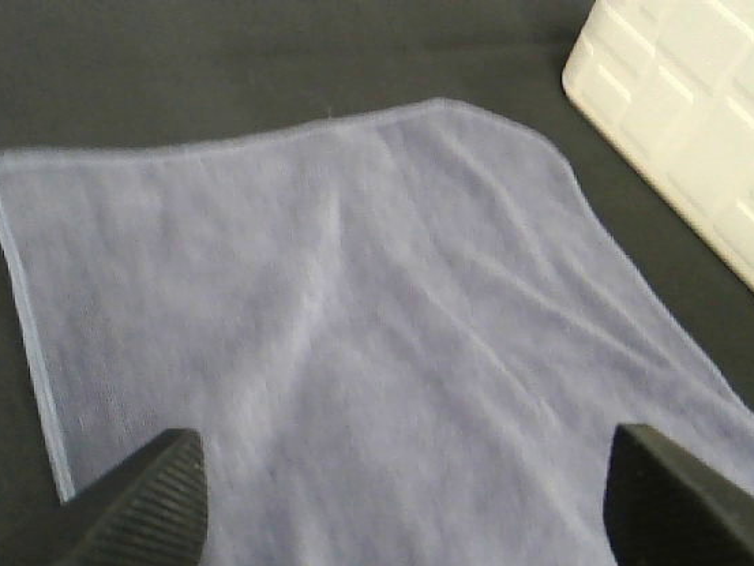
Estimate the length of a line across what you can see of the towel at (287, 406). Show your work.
Physical size ≈ 33.5 cm
Opposite edges: (45, 436), (705, 357)
Apparent size = √((705 - 45)² + (436 - 357)²) = 665 px
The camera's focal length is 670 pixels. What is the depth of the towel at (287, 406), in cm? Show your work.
Distance = focal length · physical size / apparent size = 670 · 33.5 / 665 = 33.8 cm
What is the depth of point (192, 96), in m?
0.385
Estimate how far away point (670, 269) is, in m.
0.432
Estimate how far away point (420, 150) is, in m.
0.422
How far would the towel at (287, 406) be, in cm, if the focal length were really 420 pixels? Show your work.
Distance = focal length · physical size / apparent size = 420 · 33.5 / 665 = 21.2 cm
